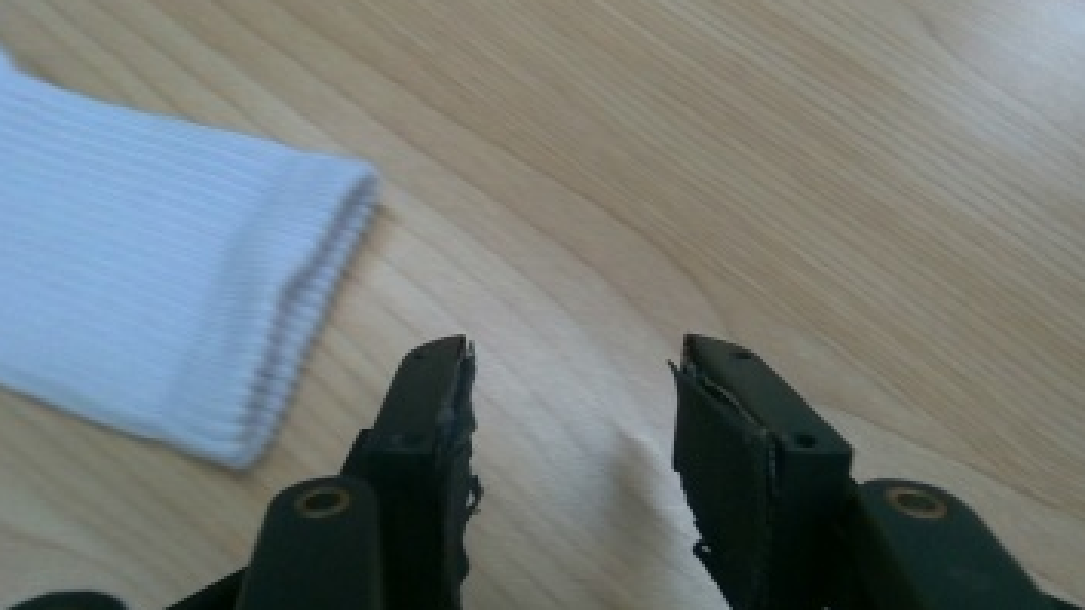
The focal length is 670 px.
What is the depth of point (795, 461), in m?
0.071
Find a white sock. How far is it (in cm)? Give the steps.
Location: (108, 243)
Edges: (1, 384), (115, 109)
Span in pixels = √((115 − 1)² + (384 − 109)²) = 298 px
True span ≈ 6.9 cm
Depth = focal length × true span / span in pixels = 670 × 6.9 / 298 = 15.5 cm
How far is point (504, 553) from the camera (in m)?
0.130
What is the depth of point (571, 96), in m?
0.164
